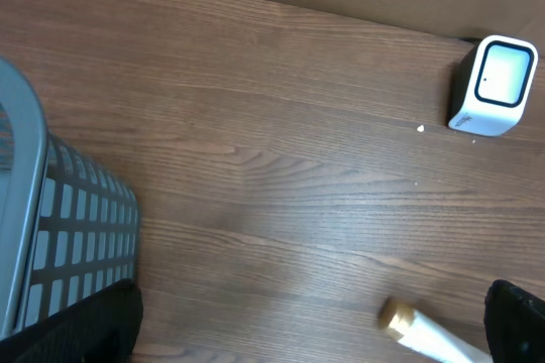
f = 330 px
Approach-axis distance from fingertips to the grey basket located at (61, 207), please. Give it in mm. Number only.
137
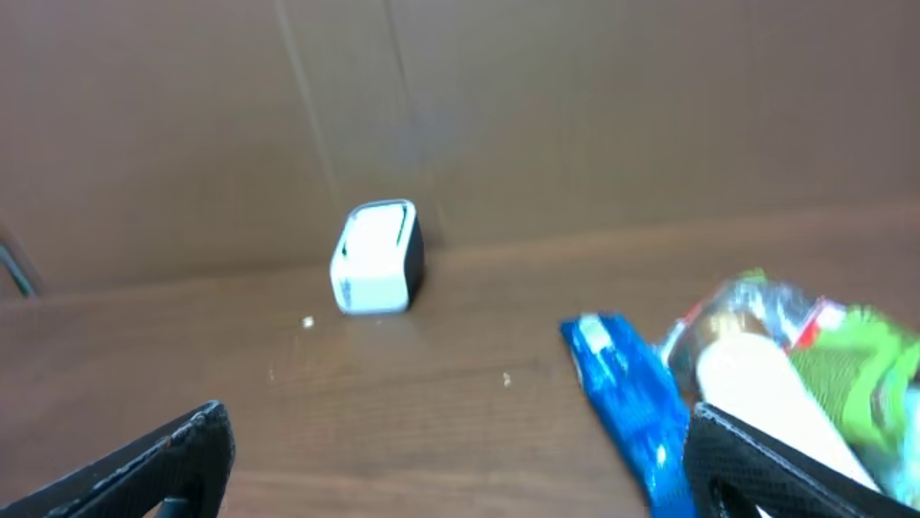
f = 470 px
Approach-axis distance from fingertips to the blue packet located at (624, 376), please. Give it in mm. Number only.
189
